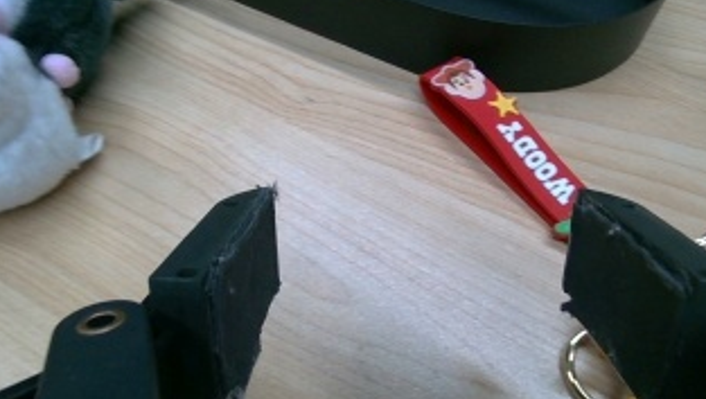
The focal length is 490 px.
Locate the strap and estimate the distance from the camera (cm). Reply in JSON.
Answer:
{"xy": [510, 143], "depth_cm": 15.4}

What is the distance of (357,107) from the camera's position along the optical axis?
0.180 metres

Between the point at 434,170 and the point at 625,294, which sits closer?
the point at 625,294

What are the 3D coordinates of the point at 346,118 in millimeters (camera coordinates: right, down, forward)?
(-2, -29, 177)

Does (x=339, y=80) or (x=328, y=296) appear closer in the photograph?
(x=328, y=296)

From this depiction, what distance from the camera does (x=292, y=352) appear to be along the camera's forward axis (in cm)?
12.7

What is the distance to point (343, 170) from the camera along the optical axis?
16.3 centimetres

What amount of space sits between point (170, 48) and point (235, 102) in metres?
0.043

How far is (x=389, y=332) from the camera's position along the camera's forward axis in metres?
0.130

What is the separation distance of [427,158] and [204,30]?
0.363ft

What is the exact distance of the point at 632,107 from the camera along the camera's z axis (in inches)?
7.15

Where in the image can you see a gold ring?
(587, 379)

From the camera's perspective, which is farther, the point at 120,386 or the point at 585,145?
the point at 585,145

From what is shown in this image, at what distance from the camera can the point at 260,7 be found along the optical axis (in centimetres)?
21.2

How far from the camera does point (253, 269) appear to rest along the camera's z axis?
0.277ft

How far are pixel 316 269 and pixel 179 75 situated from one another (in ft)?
0.325

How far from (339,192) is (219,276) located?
9.0 cm

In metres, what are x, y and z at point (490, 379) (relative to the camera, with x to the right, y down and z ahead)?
(0.035, 0.046, 0.122)

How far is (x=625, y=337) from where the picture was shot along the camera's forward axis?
0.076 metres
